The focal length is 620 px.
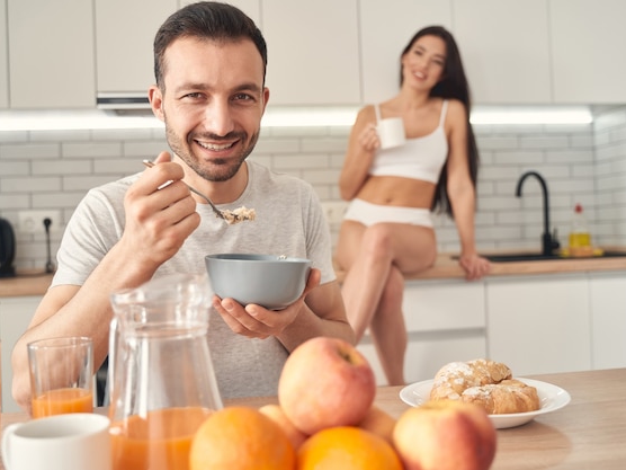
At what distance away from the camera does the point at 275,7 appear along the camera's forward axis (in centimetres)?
271

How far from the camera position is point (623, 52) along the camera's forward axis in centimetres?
301

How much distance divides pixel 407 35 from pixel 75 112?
60.3 inches

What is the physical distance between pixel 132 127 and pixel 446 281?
1632 mm

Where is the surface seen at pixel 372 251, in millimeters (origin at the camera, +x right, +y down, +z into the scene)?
(223, 64, 2335)

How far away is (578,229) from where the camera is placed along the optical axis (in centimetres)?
321

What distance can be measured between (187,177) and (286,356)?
45 cm

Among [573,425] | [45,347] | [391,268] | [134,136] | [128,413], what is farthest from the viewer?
[134,136]

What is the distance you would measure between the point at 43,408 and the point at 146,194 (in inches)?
13.8

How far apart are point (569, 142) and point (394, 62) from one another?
1206 millimetres

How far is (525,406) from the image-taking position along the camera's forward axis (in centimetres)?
86

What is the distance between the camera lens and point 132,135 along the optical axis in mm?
2940

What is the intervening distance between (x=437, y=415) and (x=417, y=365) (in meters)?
2.07

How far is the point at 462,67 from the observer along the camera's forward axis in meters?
2.67

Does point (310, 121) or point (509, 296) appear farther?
point (310, 121)

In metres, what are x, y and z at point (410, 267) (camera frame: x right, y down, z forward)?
(0.39, 0.13, 2.45)

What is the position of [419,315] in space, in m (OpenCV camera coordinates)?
(0.43, 0.32, 2.49)

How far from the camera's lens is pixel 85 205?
4.16 ft

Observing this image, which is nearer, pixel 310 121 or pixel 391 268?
pixel 391 268

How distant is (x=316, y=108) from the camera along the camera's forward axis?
2.83m

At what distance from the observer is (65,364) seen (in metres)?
0.67

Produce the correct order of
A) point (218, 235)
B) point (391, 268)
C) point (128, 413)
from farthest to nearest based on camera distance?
point (391, 268) > point (218, 235) > point (128, 413)
